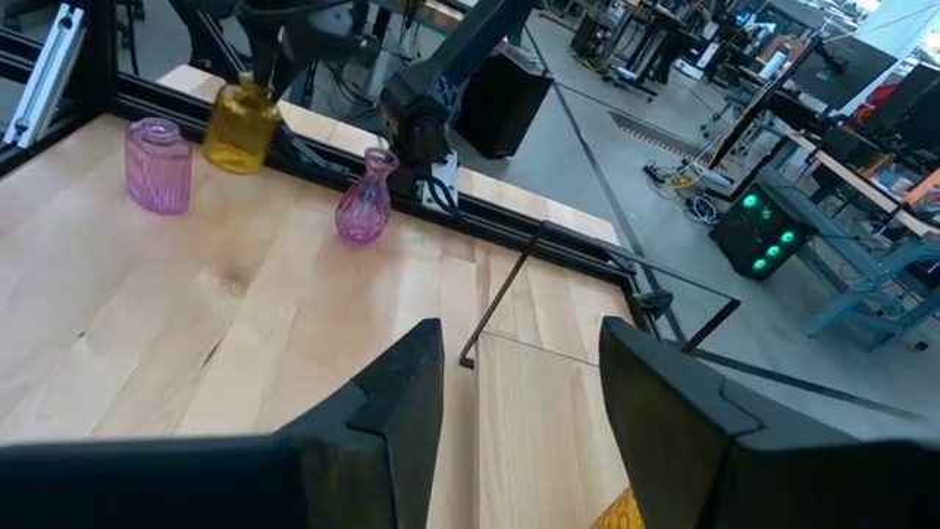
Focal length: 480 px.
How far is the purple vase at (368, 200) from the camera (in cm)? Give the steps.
Real size ≈ 11.2 cm
Edges: (348, 243), (392, 154)
Size in pixels = √((392 − 348)² + (243 − 154)²) = 99 px
Distance = focal length × real size / size in pixels = 480 × 11.2 / 99 = 54.3 cm
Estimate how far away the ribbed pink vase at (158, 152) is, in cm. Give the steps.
Real size ≈ 9.1 cm
Edges: (158, 118), (158, 212)
Size in pixels = 212 − 118 = 94 px
Distance = focal length × real size / size in pixels = 480 × 9.1 / 94 = 46.5 cm
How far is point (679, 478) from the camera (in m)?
0.072
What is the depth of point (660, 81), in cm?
547.9
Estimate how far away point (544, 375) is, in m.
0.451
